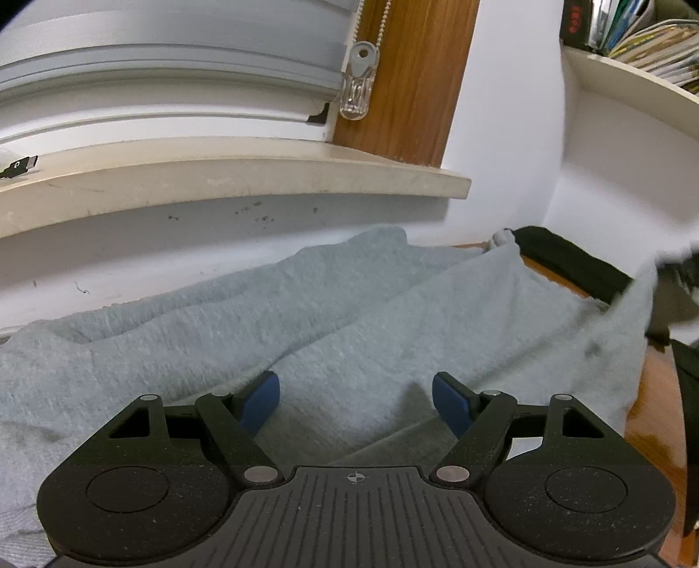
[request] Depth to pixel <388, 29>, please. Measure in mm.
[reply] 257 millimeters.
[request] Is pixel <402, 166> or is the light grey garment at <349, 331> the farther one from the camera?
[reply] Pixel <402, 166>.
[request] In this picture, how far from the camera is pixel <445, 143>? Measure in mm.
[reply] 332 millimeters.
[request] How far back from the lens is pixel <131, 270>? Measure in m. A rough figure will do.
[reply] 0.20 meters.
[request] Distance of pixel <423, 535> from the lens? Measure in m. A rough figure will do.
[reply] 0.04 meters.
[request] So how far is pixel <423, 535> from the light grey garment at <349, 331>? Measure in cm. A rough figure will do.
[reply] 17 centimeters.
